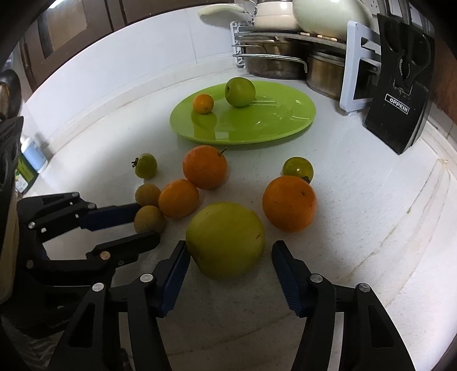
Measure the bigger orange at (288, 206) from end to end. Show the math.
Real size ≈ 4.0 cm
Endpoints: (282, 230), (296, 176)
Size in pixels = √((296 - 282)² + (230 - 176)²) = 56 px
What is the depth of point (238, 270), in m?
0.092
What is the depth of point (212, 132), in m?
0.210
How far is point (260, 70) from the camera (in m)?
0.355
